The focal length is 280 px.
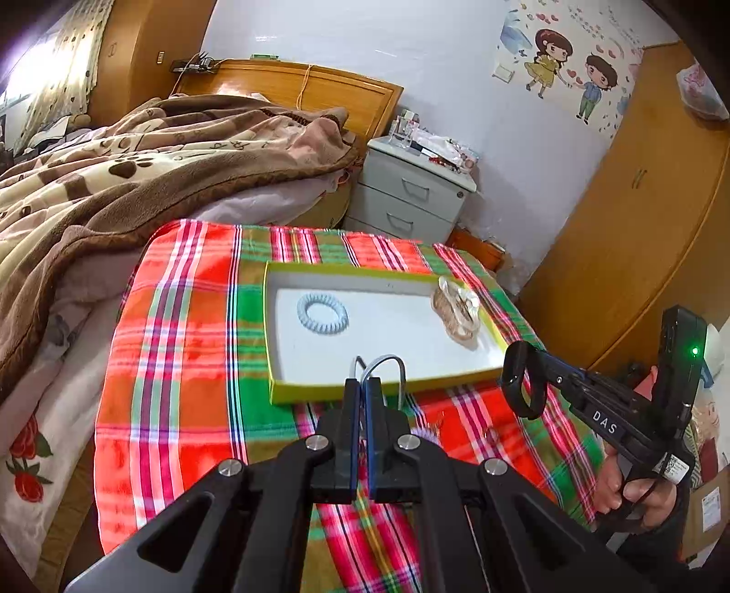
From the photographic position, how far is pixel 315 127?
2.535 ft

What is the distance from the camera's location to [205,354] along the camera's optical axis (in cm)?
22.0

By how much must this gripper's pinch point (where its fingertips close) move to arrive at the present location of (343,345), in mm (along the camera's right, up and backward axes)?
(-17, 3, -149)

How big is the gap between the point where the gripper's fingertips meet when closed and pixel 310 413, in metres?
0.108

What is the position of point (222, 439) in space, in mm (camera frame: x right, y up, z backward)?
(-103, -93, -176)

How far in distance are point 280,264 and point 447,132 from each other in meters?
1.267

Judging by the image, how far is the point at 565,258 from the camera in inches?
42.27

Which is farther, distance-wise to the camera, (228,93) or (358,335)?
(228,93)

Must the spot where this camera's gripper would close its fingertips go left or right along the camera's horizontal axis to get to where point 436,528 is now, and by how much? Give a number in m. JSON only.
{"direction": "right", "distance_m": 0.017}

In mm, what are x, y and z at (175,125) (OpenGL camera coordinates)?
(-733, 742, -738)

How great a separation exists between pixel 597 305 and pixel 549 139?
33.96 inches

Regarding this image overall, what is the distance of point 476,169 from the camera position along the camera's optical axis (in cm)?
117.1

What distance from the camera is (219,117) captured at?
2.880ft

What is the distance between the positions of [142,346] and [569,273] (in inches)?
56.02

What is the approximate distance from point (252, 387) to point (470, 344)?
0.267 metres

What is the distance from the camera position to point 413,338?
1.050 ft

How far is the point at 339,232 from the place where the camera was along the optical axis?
43.2cm

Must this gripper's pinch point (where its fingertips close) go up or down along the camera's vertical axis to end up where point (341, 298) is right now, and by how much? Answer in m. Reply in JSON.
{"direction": "up", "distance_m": 0.053}

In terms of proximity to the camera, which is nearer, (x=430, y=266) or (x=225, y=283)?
(x=225, y=283)

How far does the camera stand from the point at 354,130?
1.108 metres

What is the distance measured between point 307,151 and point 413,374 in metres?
0.743

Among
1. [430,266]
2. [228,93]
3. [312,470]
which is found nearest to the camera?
[312,470]

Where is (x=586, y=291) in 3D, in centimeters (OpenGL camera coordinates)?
(90.1, 8.9, -85.7)

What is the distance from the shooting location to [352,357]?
27.2 cm

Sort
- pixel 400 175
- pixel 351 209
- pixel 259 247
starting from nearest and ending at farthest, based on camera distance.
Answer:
pixel 259 247 < pixel 400 175 < pixel 351 209

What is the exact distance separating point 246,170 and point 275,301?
15.66 inches

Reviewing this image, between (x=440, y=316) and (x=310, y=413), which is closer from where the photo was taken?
(x=310, y=413)
